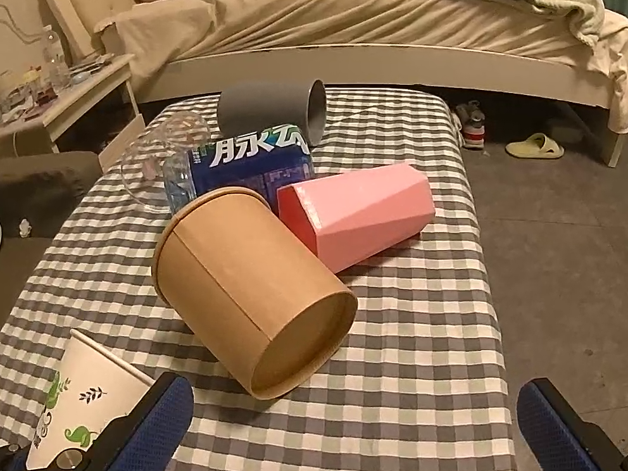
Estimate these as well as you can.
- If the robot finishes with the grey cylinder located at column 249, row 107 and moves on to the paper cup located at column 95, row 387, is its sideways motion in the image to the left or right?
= left
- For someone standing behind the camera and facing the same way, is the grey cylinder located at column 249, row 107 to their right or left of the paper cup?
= right
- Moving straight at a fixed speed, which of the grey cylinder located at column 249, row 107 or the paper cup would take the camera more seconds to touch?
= the grey cylinder
